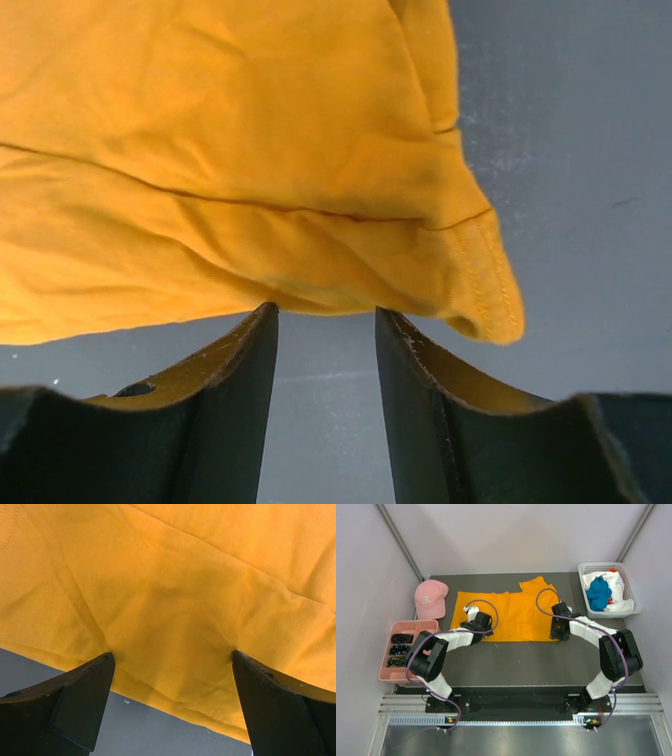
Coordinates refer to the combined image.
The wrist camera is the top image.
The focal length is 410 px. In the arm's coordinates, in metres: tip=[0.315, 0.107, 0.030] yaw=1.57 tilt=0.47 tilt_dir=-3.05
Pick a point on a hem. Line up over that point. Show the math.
Hem: at (315, 284)
Going straight down, the gripper lands at: (325, 311)
Gap right in the image ≈ -0.003 m
Gap up in the image ≈ 0.016 m
Image right, in the arm's axes = (cos(yaw), sin(yaw)) = (cos(1.57), sin(1.57)) = (0.001, 1.000)
Image up, in the arm's axes = (-sin(yaw), cos(yaw)) = (-1.000, 0.001)
Move = gap right * image right + gap up * image up = -0.003 * (0.001, 1.000) + 0.016 * (-1.000, 0.001) = (-0.016, -0.003) m
Goal = tip + move = (0.315, 0.107) + (-0.016, -0.003) = (0.299, 0.104) m
Distance to move = sqrt((-0.016)^2 + (-0.003)^2) = 0.016 m
Lined up to begin with (within 0.02 m)? 0.016 < 0.02, so yes
